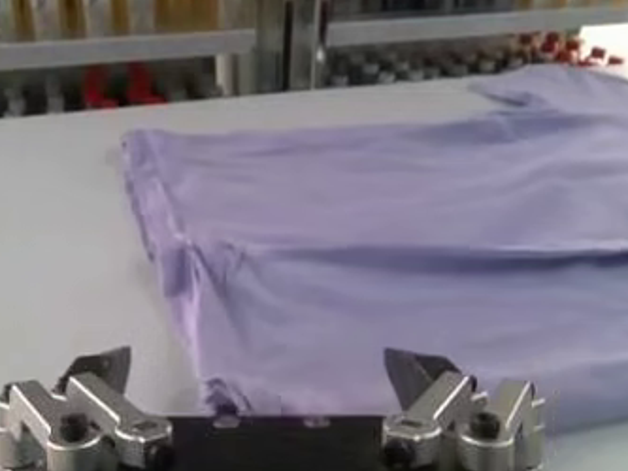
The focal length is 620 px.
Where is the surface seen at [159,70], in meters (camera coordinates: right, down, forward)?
(-0.301, -0.320, 1.170)

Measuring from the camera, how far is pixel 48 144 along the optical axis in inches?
16.72

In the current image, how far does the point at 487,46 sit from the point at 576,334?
1.317 meters

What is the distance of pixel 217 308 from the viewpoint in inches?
11.27

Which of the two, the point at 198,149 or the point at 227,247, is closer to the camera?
the point at 227,247

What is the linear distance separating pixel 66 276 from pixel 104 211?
2.58 inches

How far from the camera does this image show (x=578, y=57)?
57.26 inches

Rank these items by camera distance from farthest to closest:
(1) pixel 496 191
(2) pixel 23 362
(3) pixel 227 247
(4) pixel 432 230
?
(1) pixel 496 191
(4) pixel 432 230
(3) pixel 227 247
(2) pixel 23 362

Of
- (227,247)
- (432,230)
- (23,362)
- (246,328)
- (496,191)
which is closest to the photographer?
(23,362)

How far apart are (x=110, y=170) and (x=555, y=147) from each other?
323mm

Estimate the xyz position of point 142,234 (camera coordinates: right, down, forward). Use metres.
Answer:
(-0.095, 0.000, 0.336)

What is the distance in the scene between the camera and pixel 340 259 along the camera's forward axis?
1.096 feet

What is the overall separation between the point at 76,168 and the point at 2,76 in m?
0.817

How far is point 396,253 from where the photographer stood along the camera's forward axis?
335 millimetres

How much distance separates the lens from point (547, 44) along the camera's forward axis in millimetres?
1473

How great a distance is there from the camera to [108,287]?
29.4cm

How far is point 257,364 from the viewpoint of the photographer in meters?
0.261

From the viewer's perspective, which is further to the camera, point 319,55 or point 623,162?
point 319,55

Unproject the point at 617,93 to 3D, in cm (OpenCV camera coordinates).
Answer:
(27.4, -13.1, 60.9)

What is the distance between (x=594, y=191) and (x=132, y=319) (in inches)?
12.14

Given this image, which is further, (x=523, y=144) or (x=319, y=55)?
(x=319, y=55)

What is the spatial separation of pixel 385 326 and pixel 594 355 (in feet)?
0.288

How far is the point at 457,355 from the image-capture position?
282 millimetres
